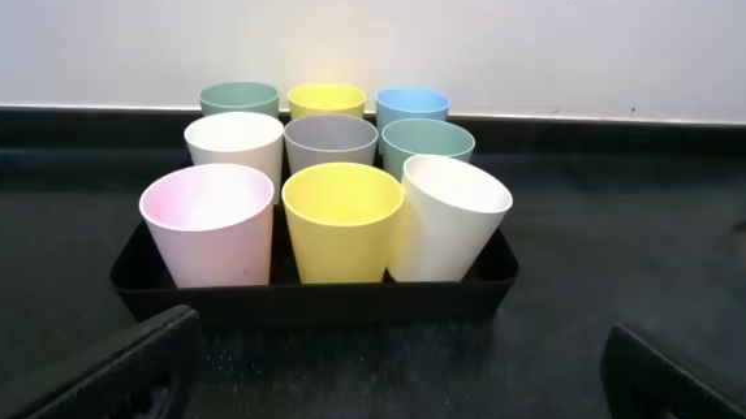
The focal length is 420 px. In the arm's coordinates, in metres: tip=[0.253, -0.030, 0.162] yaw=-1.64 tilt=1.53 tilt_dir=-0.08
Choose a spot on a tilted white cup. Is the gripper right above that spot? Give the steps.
Tilted white cup: at (448, 219)
Where the gripper would land: below the image
Gap right in the image: about 0.036 m
Gap up in the image: about 0.153 m
Image right, in the arm's axes = (cos(yaw), sin(yaw)) = (cos(-1.64), sin(-1.64)) = (-0.069, -0.998)
Image up, in the arm's axes = (-sin(yaw), cos(yaw)) = (0.998, -0.069)
Move = gap right * image right + gap up * image up = 0.036 * (-0.069, -0.998) + 0.153 * (0.998, -0.069) = (0.150, -0.046) m
New position = tip + move = (0.253, -0.030) + (0.150, -0.046) = (0.403, -0.076) m
Length of the move = sqrt(0.150^2 + (-0.046)^2) = 0.157 m
Lined up (within 0.02 m)? 0.157 >= 0.02, so no
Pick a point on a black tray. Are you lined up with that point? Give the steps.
Black tray: at (314, 298)
Where the gripper would land: below the image
Gap right in the image: about -0.042 m
Gap up in the image: about 0.132 m
Image right, in the arm's axes = (cos(yaw), sin(yaw)) = (cos(-1.64), sin(-1.64)) = (-0.069, -0.998)
Image up, in the arm's axes = (-sin(yaw), cos(yaw)) = (0.998, -0.069)
Move = gap right * image right + gap up * image up = -0.042 * (-0.069, -0.998) + 0.132 * (0.998, -0.069) = (0.135, 0.033) m
New position = tip + move = (0.253, -0.030) + (0.135, 0.033) = (0.388, 0.003) m
Length of the move = sqrt(0.135^2 + 0.033^2) = 0.139 m
Lined up (within 0.02 m)? 0.139 >= 0.02, so no
